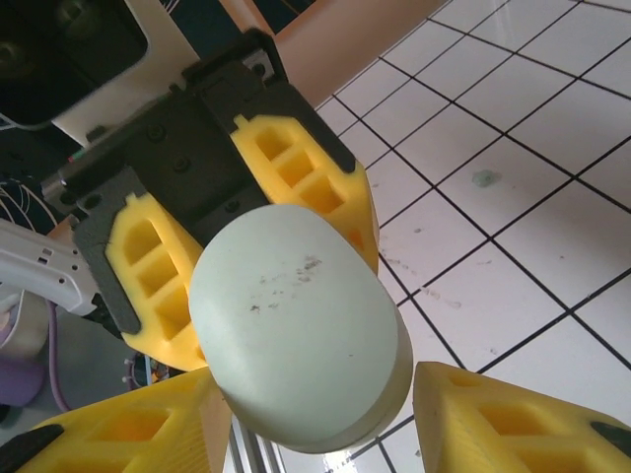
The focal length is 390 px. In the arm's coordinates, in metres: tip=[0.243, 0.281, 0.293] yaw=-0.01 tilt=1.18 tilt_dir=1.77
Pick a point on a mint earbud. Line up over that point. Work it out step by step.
Mint earbud: pixel (483, 178)
Going straight down, the gripper lands at: (323, 384)
Gap right in the image ≈ 0.068 m
Gap up in the image ≈ 0.292 m
Image right, in the arm's axes = (cos(yaw), sin(yaw)) = (cos(-0.01), sin(-0.01)) = (1.000, -0.010)
Image up, in the arm's axes = (-sin(yaw), cos(yaw)) = (0.010, 1.000)
Move = gap right · image right + gap up · image up = 0.068 · (1.000, -0.010) + 0.292 · (0.010, 1.000) = (0.071, 0.291) m
Target = tip + move = (0.243, 0.281) + (0.071, 0.291) = (0.314, 0.572) m
Length of the move = √(0.071² + 0.291²) = 0.300 m
Lined up before the move (within 0.02 m)? 0.300 ≥ 0.02, so no
